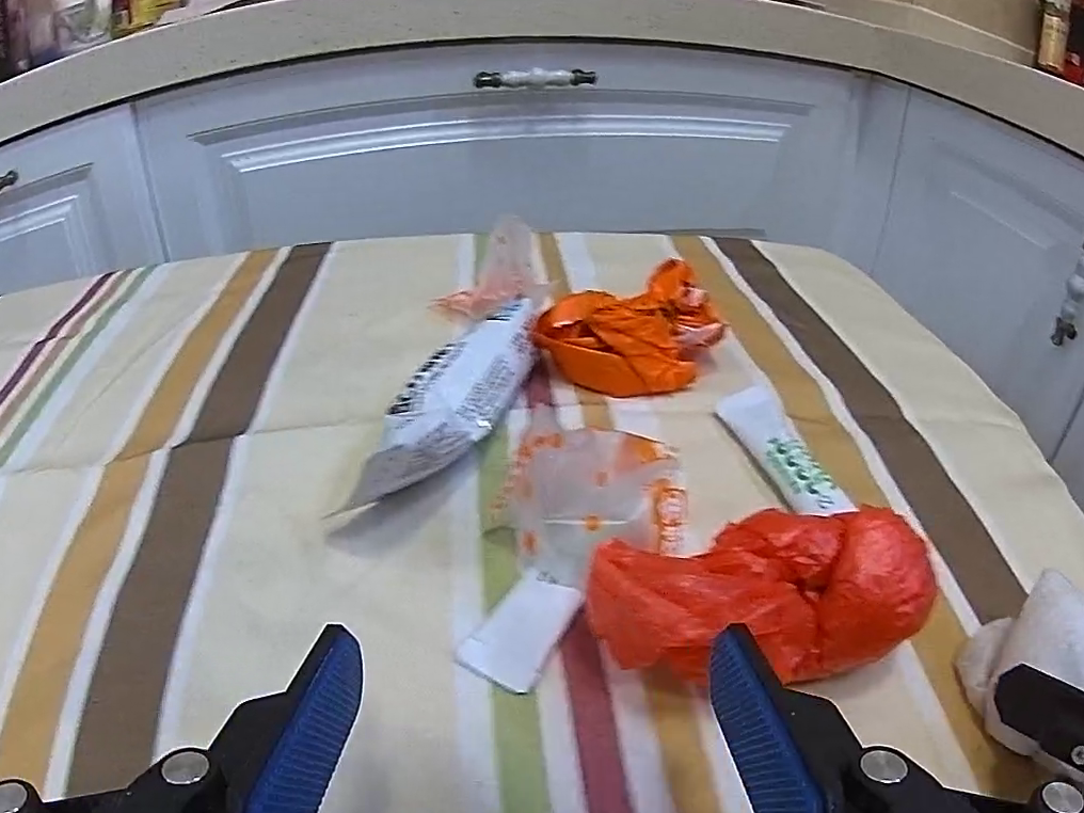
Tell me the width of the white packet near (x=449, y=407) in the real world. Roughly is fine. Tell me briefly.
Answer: The real width of the white packet near (x=449, y=407) is roughly 3 cm.
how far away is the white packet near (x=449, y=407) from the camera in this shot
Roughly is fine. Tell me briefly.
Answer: The white packet near (x=449, y=407) lies at roughly 23 cm from the camera.
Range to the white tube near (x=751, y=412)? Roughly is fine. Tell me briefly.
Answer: In this image, the depth of the white tube near (x=751, y=412) is roughly 25 cm.
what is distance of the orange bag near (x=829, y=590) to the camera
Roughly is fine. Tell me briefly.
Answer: From the viewpoint of this photo, the orange bag near (x=829, y=590) is 15 cm away.
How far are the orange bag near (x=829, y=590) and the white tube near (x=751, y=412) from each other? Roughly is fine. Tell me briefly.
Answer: Going straight from the orange bag near (x=829, y=590) to the white tube near (x=751, y=412) covers 11 cm.
